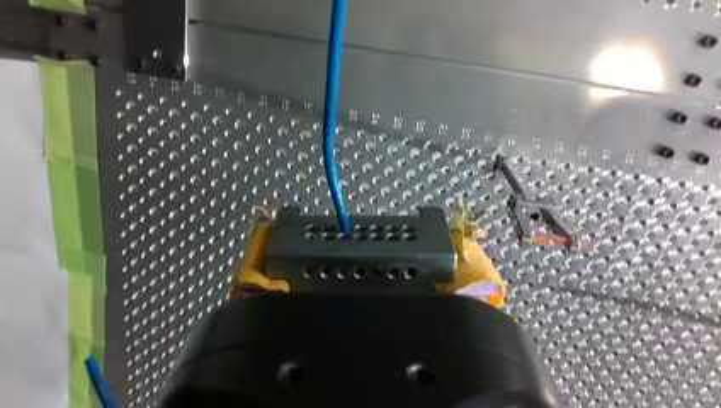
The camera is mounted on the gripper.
Input: What's the z-distance of the connector at pixel column 357, row 250 from the camera? No need to be exact.
Output: Approximately 5 in
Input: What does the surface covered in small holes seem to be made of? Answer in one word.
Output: Metal
Input: How far into the scene is the point at column 109, row 209, counting from the camera? No need to be exact.
Output: Approximately 20 in
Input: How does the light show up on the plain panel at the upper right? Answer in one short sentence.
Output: There is a bright, washed-out reflection on it.
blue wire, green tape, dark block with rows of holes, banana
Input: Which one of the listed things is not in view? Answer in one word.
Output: Banana
Input: For this image, determine the depth of the point at column 483, row 56. No need to be exact.
Output: Approximately 17 in
